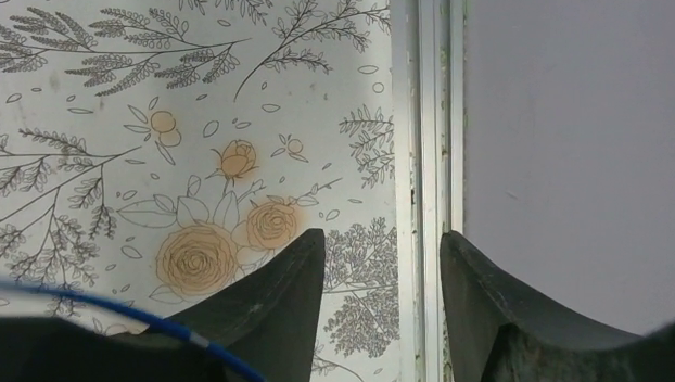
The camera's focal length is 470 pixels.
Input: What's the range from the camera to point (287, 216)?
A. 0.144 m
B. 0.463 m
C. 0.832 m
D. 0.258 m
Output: D
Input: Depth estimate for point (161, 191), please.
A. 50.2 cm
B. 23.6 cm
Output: B
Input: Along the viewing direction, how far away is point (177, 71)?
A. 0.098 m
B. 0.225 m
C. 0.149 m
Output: B
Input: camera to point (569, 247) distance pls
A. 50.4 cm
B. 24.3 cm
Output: B
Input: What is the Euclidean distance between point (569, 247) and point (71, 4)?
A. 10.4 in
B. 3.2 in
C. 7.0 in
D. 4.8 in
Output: A
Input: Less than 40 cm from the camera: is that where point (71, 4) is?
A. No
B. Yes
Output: B
